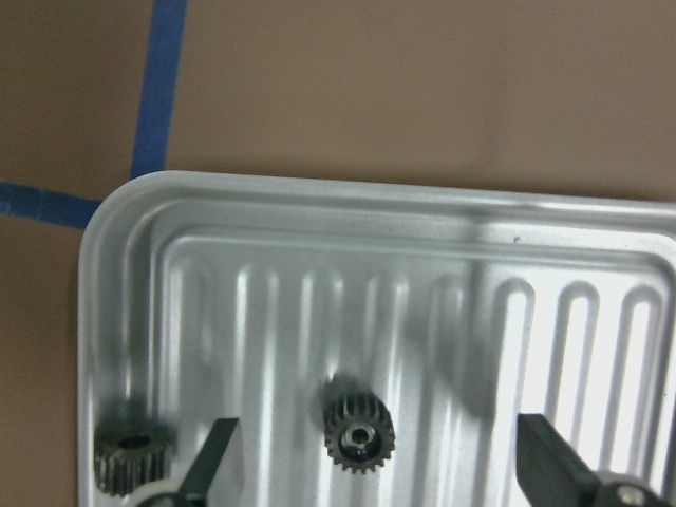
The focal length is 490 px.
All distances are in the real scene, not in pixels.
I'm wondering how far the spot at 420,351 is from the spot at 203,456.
Around 7.2 cm
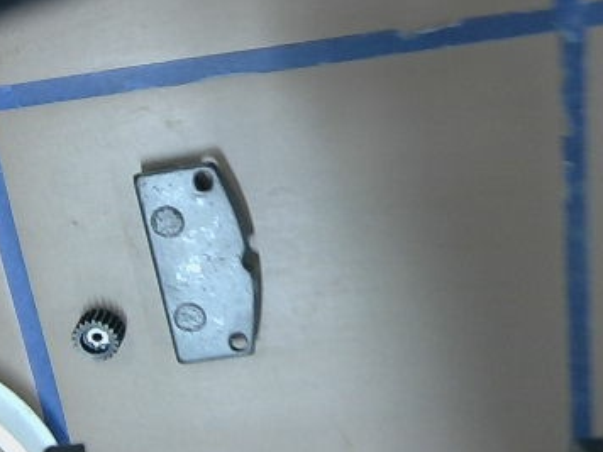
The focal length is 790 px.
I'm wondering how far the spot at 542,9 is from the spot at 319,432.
Around 21.1 cm
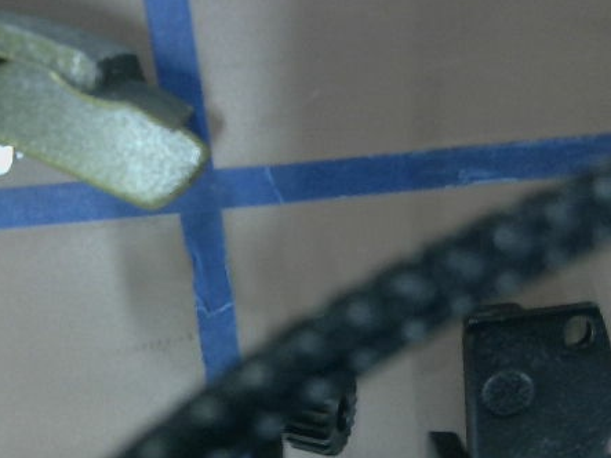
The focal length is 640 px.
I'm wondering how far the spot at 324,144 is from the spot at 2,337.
Around 9.8 cm
